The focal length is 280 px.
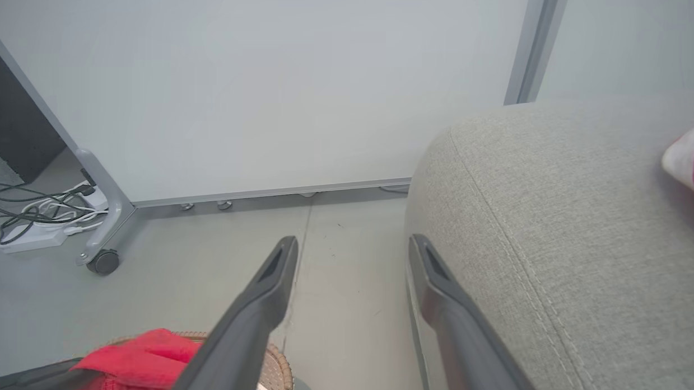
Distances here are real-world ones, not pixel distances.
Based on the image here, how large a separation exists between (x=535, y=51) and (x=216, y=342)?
0.69 metres

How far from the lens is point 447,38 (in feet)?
1.72

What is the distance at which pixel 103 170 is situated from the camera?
0.67 meters

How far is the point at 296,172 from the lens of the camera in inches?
27.32

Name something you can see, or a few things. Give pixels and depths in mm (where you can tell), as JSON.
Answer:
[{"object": "pale wall", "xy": [271, 79], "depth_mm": 563}, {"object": "red clothing", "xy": [137, 348]}, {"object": "wheeled stand", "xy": [103, 262], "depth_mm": 634}, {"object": "seat", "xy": [551, 219], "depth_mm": 178}]

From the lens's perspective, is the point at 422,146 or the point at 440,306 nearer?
the point at 440,306

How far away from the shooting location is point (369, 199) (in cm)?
78.4

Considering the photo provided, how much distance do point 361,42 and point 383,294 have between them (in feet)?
1.58

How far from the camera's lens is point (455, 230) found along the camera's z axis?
0.24m

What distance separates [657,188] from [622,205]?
30mm

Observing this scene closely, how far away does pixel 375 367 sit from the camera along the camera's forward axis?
429 millimetres

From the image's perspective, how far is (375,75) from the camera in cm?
56.3

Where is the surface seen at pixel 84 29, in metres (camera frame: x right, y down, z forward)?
(-0.470, -0.298, 0.496)

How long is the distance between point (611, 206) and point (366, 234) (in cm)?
53.1

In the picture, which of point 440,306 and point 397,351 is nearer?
point 440,306

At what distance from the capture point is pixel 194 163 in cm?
67.2

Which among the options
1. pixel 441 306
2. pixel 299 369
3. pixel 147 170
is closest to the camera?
pixel 441 306

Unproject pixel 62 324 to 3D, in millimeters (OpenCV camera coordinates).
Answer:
(-606, 274, 540)
